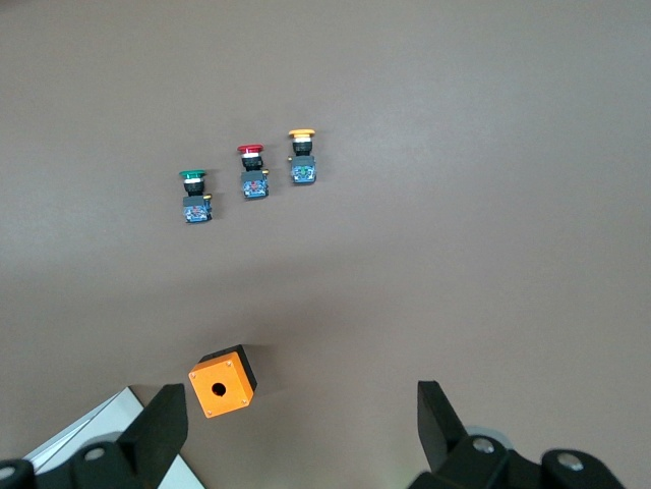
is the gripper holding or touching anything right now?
no, there's nothing between its open fingers.
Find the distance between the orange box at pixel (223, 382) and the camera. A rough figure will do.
About 0.60 meters.
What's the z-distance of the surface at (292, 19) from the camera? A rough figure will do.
I'd estimate 0.58 meters.
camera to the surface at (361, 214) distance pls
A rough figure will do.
It's roughly 0.62 meters from the lens.
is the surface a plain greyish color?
yes, it's a plain grey-beige surface.
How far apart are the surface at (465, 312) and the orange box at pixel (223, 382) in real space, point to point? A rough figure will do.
~0.40 meters
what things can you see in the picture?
there are three small push-button switches with green, red and yellow tops, an orange and black box with a hole, a white object partly in view, and the black gripper fingers.
